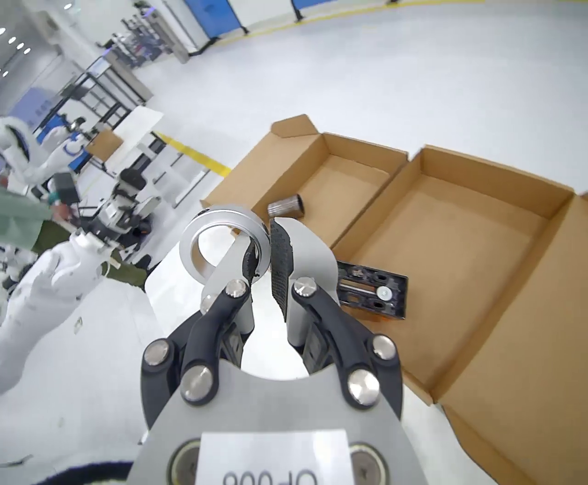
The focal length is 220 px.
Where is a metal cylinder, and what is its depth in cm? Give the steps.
Location: (288, 207)
Edges: (269, 216), (302, 204)
Apparent span = sqrt((302 - 269)^2 + (216 - 204)^2) = 35 px
Actual span: about 7.8 cm
Depth = focal length * actual span / apparent span = 220 * 7.8 / 35 = 49.0 cm
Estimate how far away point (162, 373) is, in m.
0.063
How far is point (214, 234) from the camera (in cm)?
61.5
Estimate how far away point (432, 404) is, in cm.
26.0
